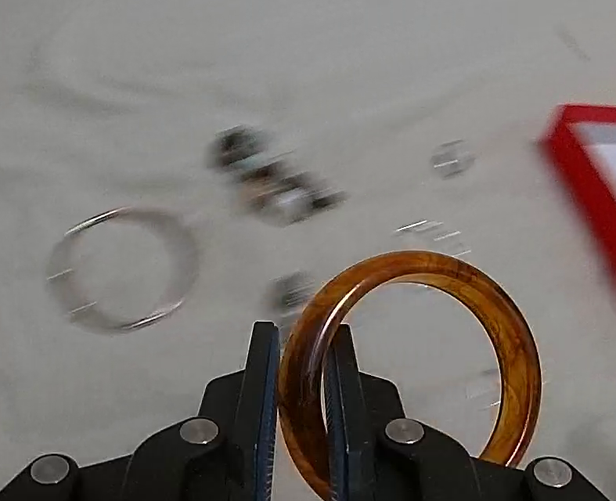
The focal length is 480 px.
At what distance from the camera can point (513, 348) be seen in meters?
0.122

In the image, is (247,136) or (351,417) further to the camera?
(247,136)

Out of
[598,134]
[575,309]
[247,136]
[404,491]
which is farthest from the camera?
[598,134]

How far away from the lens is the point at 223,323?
8.32 inches

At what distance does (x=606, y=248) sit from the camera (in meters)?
0.264

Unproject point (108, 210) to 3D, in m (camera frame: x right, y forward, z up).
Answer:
(-0.105, 0.238, 0.020)

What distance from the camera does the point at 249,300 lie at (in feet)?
0.721

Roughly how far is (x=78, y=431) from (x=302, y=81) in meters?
0.261

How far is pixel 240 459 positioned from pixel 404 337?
15.1cm

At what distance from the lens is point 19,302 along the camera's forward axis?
20.0cm

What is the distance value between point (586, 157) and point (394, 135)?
130 millimetres

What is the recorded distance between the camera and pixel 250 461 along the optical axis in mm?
76

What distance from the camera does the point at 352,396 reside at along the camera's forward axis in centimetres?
9.0

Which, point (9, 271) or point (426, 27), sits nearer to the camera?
point (9, 271)

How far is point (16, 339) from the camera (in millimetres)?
190

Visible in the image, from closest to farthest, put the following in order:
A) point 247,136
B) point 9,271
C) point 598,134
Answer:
point 9,271, point 247,136, point 598,134

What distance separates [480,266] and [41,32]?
0.382 metres

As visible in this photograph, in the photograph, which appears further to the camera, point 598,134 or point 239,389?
point 598,134

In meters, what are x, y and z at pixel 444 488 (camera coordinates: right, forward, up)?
(0.021, 0.066, -0.037)

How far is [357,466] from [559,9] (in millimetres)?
639

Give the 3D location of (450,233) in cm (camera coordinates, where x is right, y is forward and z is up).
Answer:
(7.9, 25.8, 0.9)

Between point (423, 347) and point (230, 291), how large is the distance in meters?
0.093

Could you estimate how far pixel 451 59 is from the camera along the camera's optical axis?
371 millimetres
